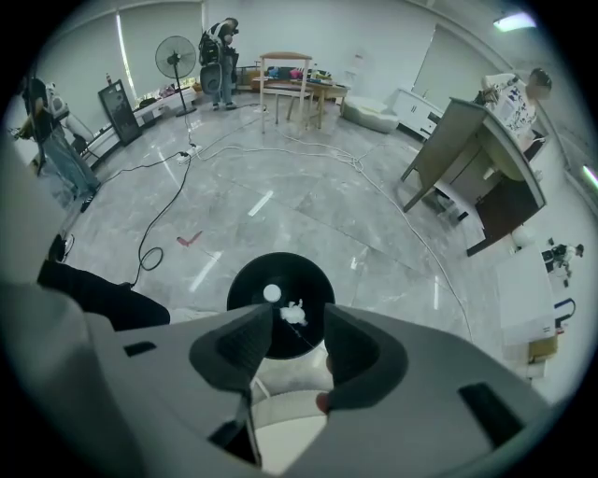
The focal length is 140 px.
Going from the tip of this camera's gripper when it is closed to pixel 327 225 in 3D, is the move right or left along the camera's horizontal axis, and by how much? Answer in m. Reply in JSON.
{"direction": "right", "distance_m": 0.149}

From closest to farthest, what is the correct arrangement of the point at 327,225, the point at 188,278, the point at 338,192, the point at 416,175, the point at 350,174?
the point at 188,278, the point at 327,225, the point at 338,192, the point at 350,174, the point at 416,175

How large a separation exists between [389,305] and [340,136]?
152.2cm

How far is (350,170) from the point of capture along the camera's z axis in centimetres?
92.7

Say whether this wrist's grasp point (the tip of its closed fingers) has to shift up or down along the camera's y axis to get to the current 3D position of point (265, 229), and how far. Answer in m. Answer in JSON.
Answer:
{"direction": "up", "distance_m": 0.083}

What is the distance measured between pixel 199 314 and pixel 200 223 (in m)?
0.407

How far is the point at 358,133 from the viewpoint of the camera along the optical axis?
1.385 metres

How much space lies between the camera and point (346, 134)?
129.8cm

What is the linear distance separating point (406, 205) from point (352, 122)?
167.3 cm

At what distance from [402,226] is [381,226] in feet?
0.534

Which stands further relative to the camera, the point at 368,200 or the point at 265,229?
the point at 368,200

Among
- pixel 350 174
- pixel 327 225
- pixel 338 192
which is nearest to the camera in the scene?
pixel 327 225

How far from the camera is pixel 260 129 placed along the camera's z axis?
1.156 metres

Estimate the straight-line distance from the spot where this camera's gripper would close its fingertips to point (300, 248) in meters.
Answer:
0.481

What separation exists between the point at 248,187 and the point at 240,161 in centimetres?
28.1

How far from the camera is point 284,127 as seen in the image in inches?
48.01

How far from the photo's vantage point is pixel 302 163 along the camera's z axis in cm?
89.6

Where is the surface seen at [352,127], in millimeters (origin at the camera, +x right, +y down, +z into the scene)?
(714, -1411, 1488)

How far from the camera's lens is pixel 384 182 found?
914mm

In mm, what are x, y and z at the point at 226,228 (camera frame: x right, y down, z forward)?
(-322, -35, 597)

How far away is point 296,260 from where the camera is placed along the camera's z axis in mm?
325

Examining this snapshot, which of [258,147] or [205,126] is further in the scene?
[205,126]

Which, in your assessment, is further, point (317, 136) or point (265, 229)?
point (317, 136)

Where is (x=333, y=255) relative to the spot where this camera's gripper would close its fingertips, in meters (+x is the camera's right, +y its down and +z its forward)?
(0.158, 0.030, 0.480)

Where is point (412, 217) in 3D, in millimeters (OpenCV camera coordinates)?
(760, -125, 775)

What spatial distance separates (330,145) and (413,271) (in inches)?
45.22

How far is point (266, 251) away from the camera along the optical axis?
56.5cm
